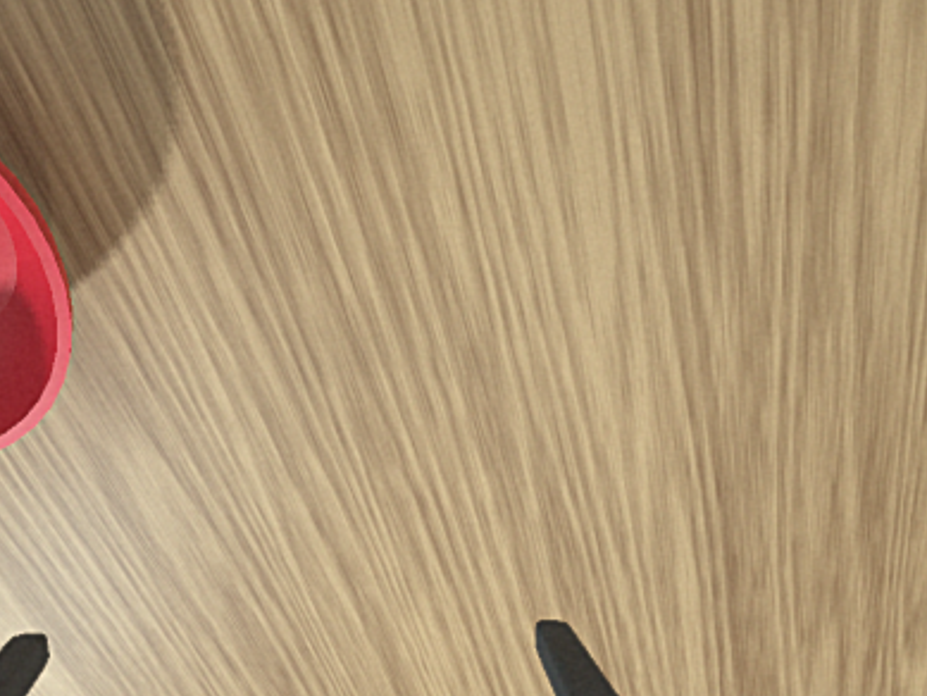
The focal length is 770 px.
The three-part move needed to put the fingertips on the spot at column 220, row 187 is 0.02 meters left, 0.06 meters up and 0.09 meters forward.
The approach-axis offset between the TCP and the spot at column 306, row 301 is 0.10 meters.
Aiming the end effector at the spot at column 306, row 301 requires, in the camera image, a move up.
